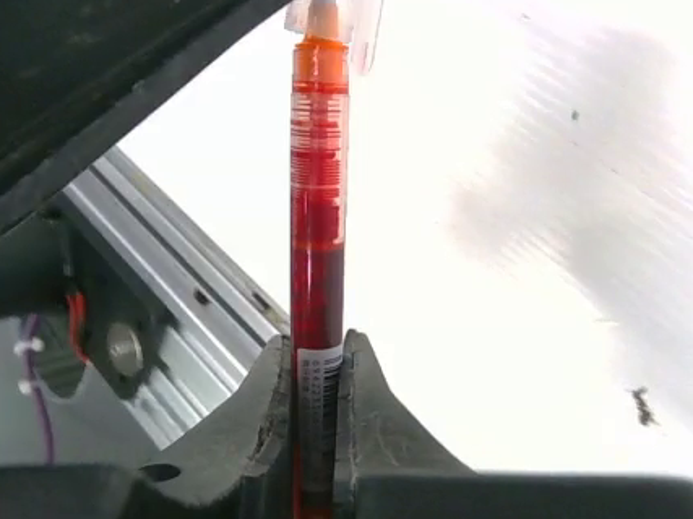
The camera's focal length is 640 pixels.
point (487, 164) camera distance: 0.22 meters
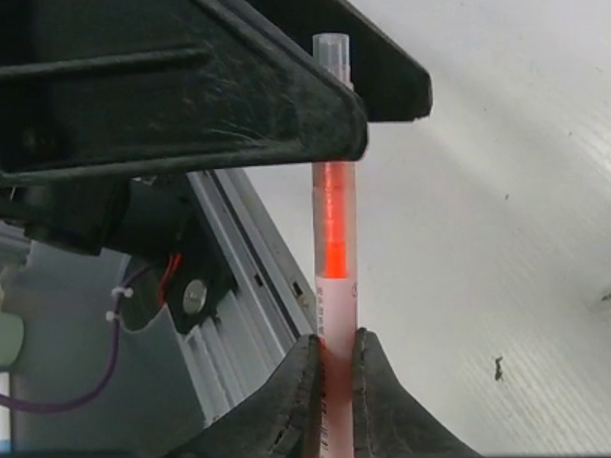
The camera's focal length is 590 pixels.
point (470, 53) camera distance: 0.36 meters
